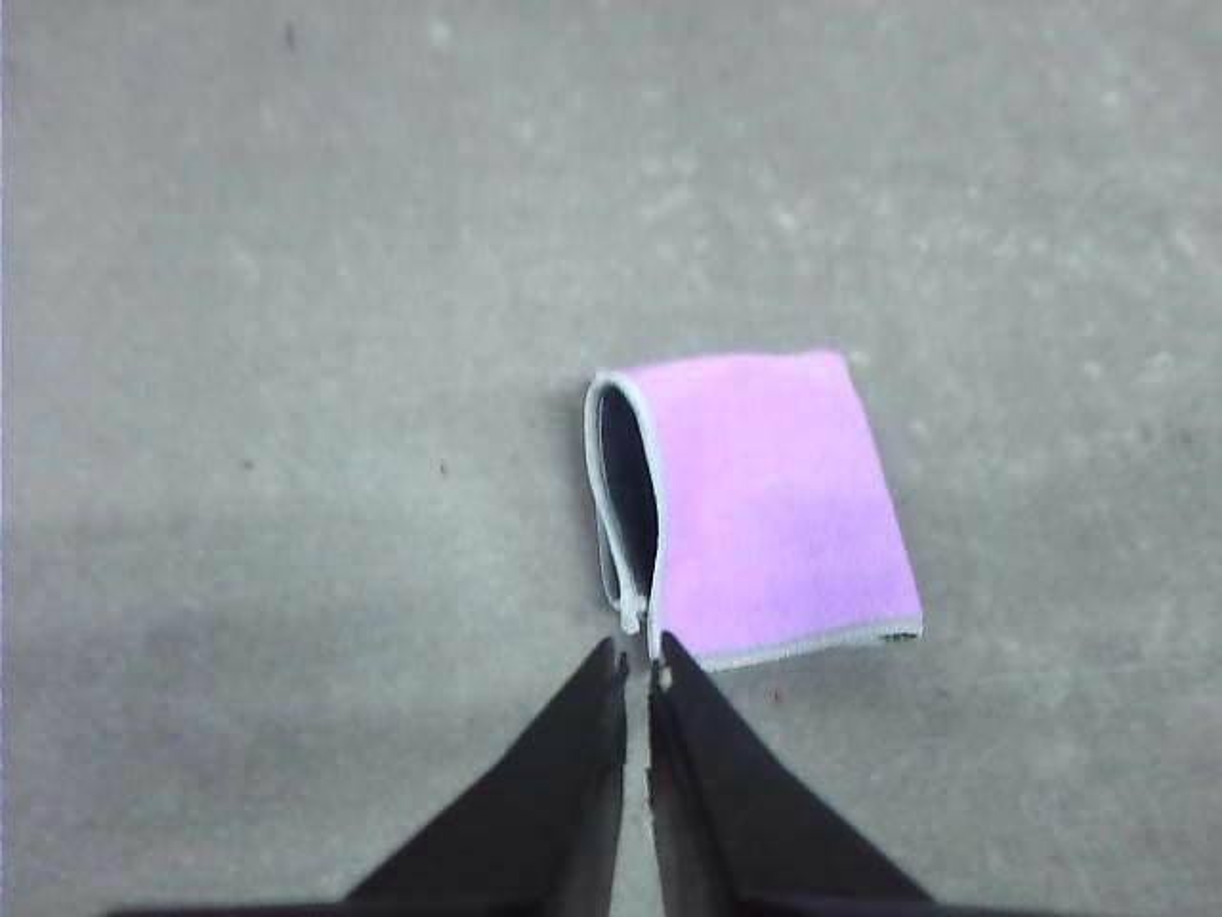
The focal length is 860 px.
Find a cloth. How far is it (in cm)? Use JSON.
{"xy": [749, 530], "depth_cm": 33.3}
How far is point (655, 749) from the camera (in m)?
0.109
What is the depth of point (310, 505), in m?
0.336
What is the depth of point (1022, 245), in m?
0.493
